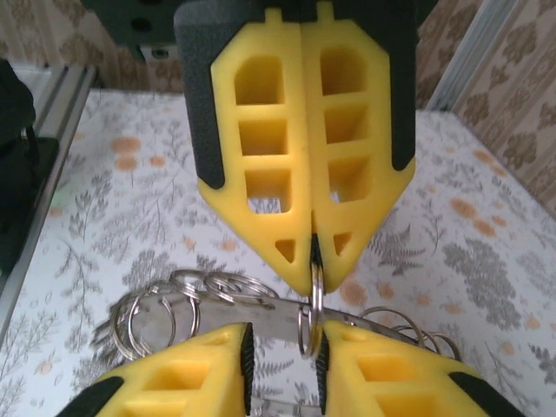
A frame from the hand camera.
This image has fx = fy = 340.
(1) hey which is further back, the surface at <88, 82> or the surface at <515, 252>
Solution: The surface at <88, 82>
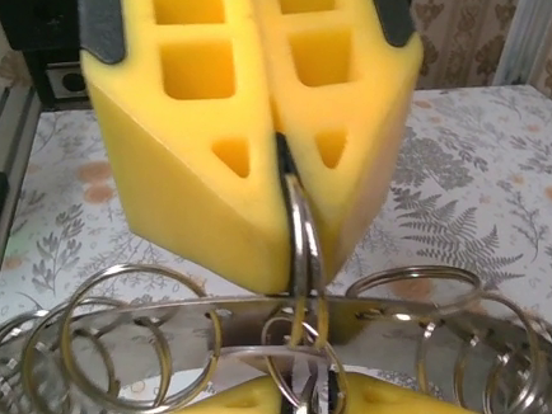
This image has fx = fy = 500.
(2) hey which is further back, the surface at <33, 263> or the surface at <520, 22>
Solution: The surface at <520, 22>
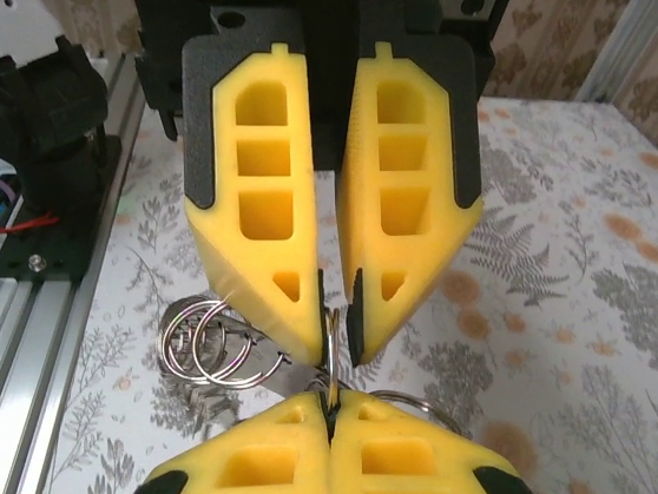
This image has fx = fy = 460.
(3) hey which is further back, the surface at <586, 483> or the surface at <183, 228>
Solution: The surface at <183, 228>
